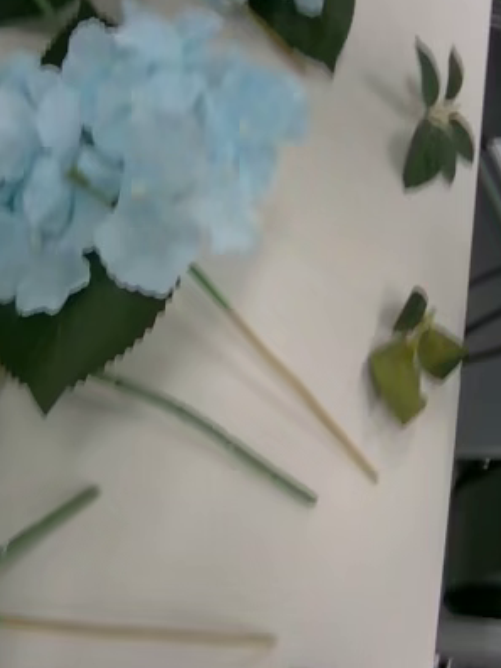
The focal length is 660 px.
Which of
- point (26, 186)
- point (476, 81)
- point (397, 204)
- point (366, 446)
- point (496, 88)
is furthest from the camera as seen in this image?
point (496, 88)

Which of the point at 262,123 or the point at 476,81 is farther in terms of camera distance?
the point at 476,81

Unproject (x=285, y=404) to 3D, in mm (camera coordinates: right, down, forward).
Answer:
(19, 39, 362)

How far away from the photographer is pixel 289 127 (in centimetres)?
27.9

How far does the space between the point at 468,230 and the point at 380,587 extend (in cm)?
31.4

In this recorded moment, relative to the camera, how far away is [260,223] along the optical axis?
1.334 ft

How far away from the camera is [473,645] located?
0.569 meters

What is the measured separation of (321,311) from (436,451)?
0.118 metres

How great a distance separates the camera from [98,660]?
25.3 centimetres

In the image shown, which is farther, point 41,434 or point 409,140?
point 409,140

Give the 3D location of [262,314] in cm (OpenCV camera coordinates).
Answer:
(0.6, -1.1, 37.6)

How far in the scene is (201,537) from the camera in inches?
11.87

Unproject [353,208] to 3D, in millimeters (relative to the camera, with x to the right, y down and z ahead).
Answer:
(71, -86, 466)

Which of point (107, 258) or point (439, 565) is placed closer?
point (107, 258)

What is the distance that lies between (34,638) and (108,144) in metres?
0.190

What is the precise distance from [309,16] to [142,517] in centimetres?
36.6

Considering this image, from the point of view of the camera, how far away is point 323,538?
34.5cm

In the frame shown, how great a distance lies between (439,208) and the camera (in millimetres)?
538

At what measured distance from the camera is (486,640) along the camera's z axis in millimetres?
562

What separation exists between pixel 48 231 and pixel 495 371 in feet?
6.140

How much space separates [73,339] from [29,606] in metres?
0.107

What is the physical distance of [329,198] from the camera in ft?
1.490

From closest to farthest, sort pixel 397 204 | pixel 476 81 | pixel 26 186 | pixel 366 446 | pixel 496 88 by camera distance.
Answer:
1. pixel 26 186
2. pixel 366 446
3. pixel 397 204
4. pixel 476 81
5. pixel 496 88
